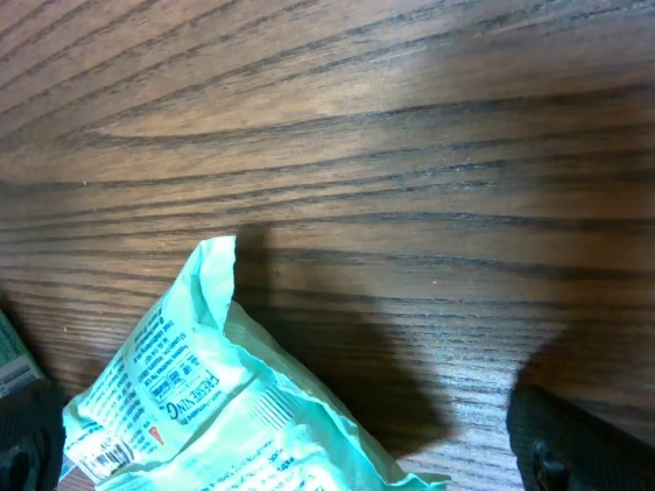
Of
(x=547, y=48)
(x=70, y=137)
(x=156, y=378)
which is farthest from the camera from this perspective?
(x=70, y=137)

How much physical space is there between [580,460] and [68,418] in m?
0.130

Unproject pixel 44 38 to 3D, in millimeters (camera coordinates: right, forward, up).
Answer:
(-81, 121, 59)

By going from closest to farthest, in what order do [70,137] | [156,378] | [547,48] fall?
[547,48] < [156,378] < [70,137]

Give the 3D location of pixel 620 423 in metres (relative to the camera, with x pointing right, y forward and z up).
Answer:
(0.059, 0.093, -0.036)

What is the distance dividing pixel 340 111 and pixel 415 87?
0.016 m

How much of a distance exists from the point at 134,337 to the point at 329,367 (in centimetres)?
5.1

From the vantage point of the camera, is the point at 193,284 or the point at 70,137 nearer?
the point at 193,284

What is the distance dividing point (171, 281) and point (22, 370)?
8.9 centimetres

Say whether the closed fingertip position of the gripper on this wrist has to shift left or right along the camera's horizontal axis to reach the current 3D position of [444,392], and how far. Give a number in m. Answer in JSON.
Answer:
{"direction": "right", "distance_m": 0.034}

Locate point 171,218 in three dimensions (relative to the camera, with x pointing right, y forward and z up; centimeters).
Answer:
(-4.4, 12.3, 0.8)

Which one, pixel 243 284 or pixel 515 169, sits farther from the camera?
pixel 243 284

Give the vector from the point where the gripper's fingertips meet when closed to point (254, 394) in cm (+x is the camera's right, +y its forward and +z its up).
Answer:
(-0.9, -0.3, 0.3)

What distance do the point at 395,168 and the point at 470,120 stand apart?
17 mm

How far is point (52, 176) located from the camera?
137mm

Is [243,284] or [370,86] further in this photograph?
[243,284]

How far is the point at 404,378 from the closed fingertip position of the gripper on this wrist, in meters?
0.029

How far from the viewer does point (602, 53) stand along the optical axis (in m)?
0.075

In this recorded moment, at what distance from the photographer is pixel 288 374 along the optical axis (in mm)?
93

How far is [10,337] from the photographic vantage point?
0.167 m

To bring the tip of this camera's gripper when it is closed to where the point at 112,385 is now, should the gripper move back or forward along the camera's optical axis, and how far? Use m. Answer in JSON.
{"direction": "forward", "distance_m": 0.019}

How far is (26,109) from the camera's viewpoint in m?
0.133

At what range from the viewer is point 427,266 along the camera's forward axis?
9.8 cm

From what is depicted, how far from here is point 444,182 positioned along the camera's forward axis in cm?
9.1

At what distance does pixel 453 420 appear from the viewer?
0.108 m

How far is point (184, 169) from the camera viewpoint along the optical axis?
11.6cm
